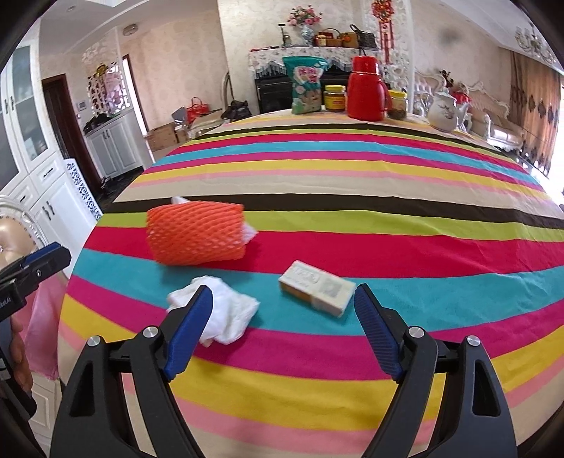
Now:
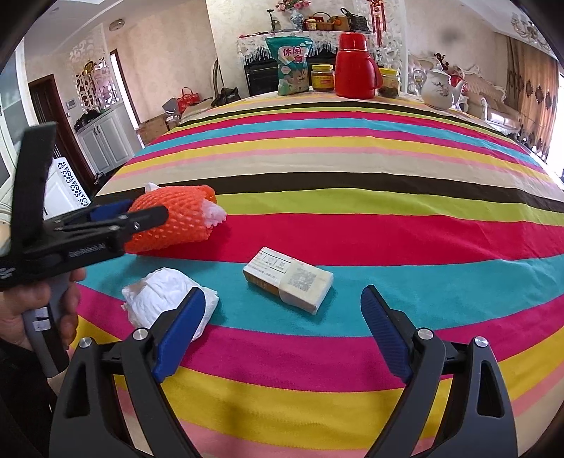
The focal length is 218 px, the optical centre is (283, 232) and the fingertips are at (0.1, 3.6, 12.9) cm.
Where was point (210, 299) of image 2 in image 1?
[250, 305]
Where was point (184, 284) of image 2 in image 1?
[224, 291]
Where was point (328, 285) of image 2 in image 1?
[352, 293]
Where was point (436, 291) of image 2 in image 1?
[439, 298]
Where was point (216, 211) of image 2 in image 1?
[247, 227]
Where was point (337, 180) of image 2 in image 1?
[354, 202]
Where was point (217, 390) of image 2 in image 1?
[257, 383]
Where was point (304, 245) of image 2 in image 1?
[330, 259]
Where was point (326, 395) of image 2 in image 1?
[352, 383]
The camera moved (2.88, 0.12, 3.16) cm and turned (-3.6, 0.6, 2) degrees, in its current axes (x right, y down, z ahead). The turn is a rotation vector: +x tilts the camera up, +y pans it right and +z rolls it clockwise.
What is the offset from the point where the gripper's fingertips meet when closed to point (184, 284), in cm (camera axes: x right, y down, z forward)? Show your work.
Same point in image 1: (224, 291)
Lens distortion: too large to triangulate
Depth by eye ~ 15.5 cm
Right of the camera ~ -7.8 cm
Down from the camera ~ 4.1 cm
From the fingertips = (right, down, depth) - fingertips = (-7.8, 4.1, 15.5) - (0.1, 3.6, 12.9) = (-7.9, 0.5, 2.6) cm
Between the fingers? no
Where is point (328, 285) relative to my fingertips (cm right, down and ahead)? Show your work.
Same point in image 1: (352, 293)
Lens distortion: too large to triangulate
Depth by eye ~ 15.8 cm
Right of the camera ~ 3.4 cm
Down from the camera ~ 4.0 cm
From the fingertips = (right, down, depth) - fingertips = (3.4, 4.0, 15.8) - (0.1, 3.6, 12.9) = (3.3, 0.4, 2.9) cm
Between the fingers? no
